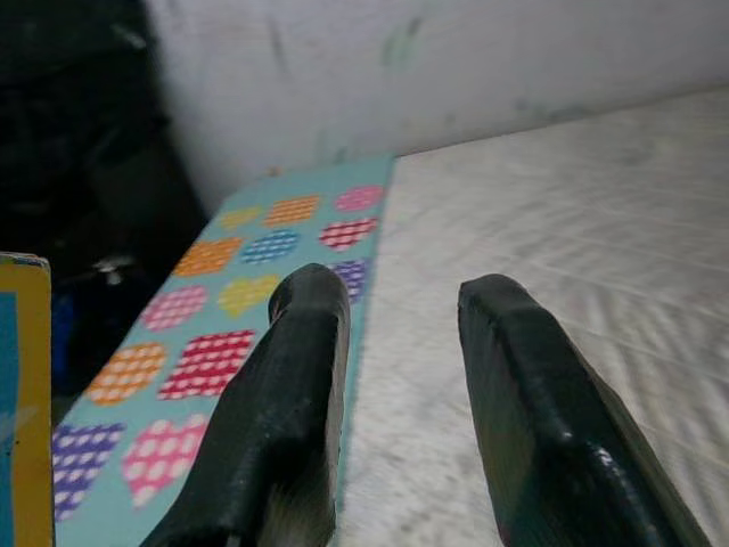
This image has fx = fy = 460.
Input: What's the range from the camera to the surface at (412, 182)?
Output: It's roughly 106.3 centimeters from the lens.
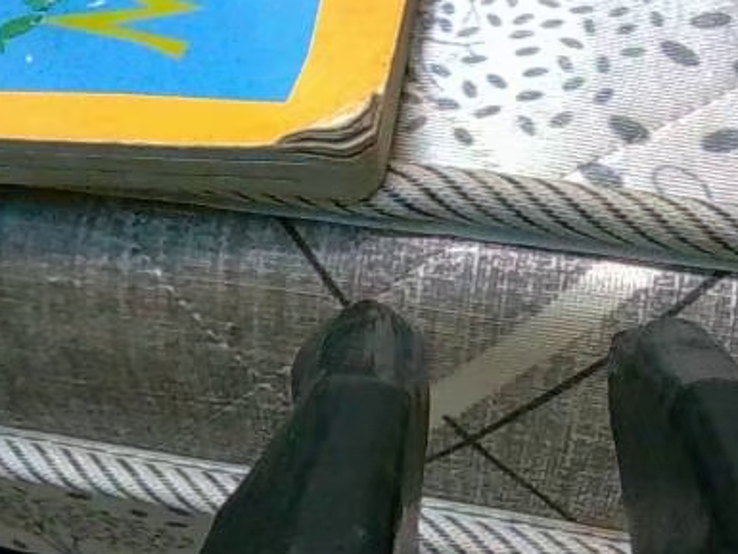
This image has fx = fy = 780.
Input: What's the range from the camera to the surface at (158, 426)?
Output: It's roughly 15.9 centimeters from the lens.
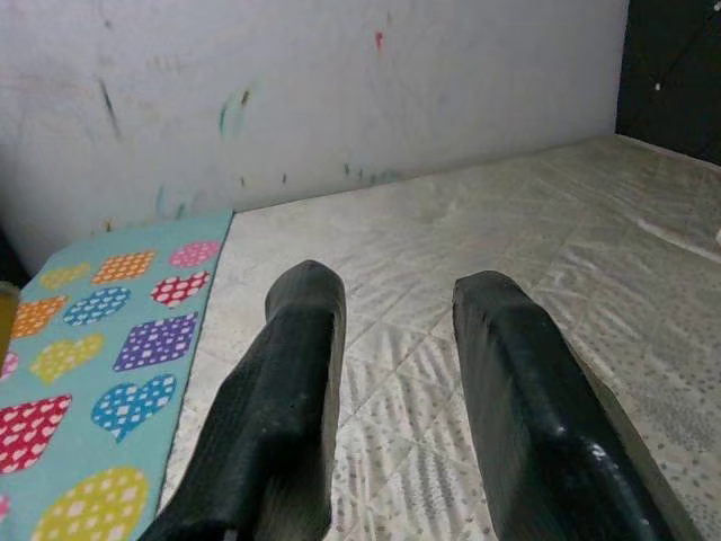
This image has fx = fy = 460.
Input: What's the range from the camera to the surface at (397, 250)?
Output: It's roughly 96.0 centimeters from the lens.
